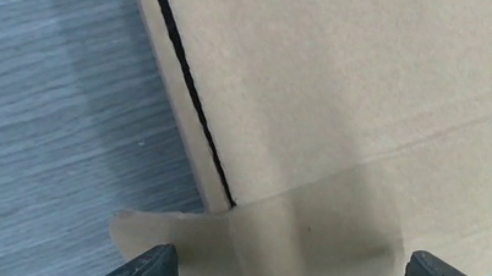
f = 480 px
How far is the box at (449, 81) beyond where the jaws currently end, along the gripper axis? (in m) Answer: 0.044 m.
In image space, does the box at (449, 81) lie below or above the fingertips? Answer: Above.
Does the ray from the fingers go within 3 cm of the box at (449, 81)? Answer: No.
